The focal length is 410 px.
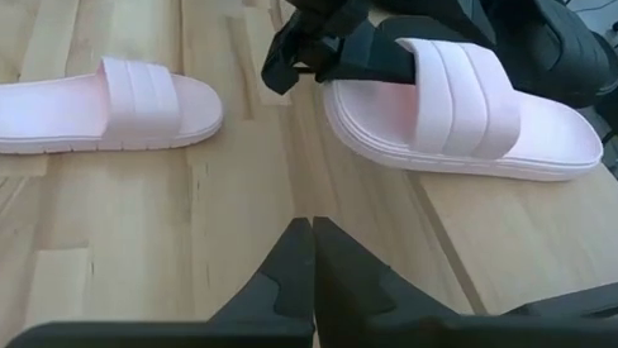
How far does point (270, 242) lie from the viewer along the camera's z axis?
1.351 feet

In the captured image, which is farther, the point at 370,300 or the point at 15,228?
the point at 15,228

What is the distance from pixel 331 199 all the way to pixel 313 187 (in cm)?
2.3

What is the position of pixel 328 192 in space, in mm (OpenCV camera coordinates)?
(21, 21, 467)

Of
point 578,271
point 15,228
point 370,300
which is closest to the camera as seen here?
point 370,300

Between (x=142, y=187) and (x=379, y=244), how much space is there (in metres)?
0.253

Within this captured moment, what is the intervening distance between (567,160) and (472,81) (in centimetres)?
11.3

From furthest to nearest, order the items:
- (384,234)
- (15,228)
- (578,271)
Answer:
(384,234)
(15,228)
(578,271)

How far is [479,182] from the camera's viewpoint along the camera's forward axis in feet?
1.062

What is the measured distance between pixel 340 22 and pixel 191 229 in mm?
251

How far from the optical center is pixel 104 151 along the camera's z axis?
41.5 centimetres

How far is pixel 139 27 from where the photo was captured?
53.5 cm

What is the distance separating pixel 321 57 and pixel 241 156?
22.5 centimetres

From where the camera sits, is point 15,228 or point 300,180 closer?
point 15,228

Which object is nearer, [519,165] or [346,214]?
[519,165]

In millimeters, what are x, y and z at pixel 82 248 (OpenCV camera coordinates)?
(-203, 67, 354)

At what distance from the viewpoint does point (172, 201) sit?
1.332 feet

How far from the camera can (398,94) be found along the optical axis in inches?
11.74

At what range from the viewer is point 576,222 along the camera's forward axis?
329 mm

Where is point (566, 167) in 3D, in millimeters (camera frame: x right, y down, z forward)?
(196, -5, 331)

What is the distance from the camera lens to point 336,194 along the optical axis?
46.9 centimetres

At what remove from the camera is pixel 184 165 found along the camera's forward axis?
43.4cm

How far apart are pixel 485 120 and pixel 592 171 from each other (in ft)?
0.531
